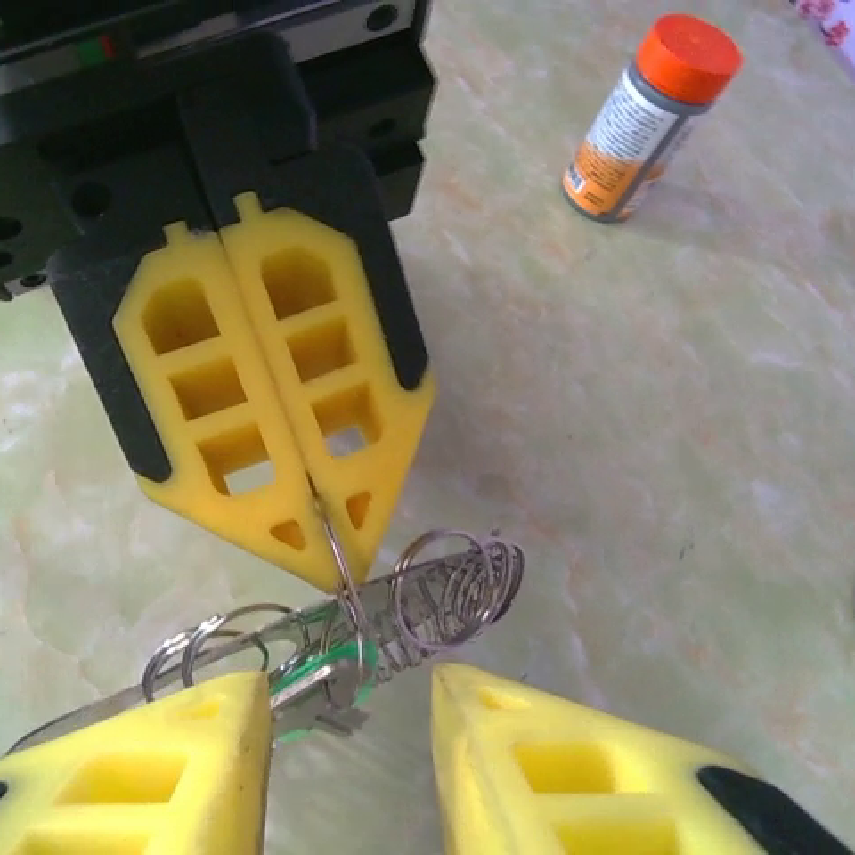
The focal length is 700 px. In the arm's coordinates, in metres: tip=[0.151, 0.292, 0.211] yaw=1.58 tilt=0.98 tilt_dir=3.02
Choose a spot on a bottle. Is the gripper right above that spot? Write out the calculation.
Bottle: at (686, 61)
Going straight down, the gripper lands at: (248, 789)
Error right in the picture ~ 0.199 m
Error up in the picture ~ 0.327 m
Picture right, in the arm's axes = (cos(yaw), sin(yaw)) = (cos(1.58), sin(1.58)) = (-0.009, 1.000)
Picture up, in the arm's axes = (-sin(yaw), cos(yaw)) = (-1.000, -0.009)
Move = error right * picture right + error up * picture up = 0.199 * (-0.009, 1.000) + 0.327 * (-1.000, -0.009) = (-0.329, 0.196) m
Goal = tip + move = (0.151, 0.292) + (-0.329, 0.196) = (-0.178, 0.488) m
Length of the move = sqrt((-0.329)**2 + 0.196**2) = 0.383 m
Lined up (within 0.02 m)? 0.383 >= 0.02, so no
